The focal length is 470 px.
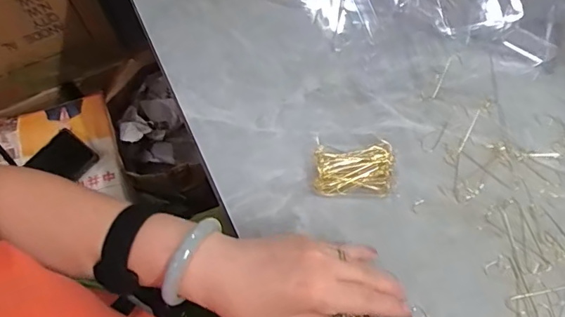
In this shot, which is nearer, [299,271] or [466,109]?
[299,271]

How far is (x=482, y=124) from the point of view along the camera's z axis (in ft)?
1.46

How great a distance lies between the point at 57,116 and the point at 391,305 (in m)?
0.63

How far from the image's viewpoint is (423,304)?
37.9 centimetres

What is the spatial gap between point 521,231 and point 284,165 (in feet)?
0.69

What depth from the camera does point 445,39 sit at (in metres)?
0.47

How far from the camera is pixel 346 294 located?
0.32 m

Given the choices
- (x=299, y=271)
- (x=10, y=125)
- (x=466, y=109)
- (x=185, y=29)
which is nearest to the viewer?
(x=299, y=271)

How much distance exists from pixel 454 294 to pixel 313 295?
5.53 inches

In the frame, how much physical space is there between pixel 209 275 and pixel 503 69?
0.35 meters

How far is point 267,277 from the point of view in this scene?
12.55 inches

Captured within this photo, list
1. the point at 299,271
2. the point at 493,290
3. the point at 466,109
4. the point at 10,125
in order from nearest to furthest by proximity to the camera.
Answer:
the point at 299,271
the point at 493,290
the point at 466,109
the point at 10,125

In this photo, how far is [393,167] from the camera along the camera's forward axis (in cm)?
41.5

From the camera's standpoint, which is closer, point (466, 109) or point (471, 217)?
point (471, 217)

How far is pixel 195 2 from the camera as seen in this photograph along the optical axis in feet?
1.66

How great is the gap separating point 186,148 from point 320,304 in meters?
0.58

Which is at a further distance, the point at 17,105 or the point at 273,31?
the point at 17,105

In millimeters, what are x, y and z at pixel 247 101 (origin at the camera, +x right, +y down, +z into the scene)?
(-34, -55, 454)

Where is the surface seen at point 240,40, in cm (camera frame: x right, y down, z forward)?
(-4.3, -12.3, 48.9)

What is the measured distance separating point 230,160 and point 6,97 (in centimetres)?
60.4

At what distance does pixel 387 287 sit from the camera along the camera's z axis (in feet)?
1.13

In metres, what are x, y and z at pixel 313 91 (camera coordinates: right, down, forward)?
(0.030, -0.065, 0.459)

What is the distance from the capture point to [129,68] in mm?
780
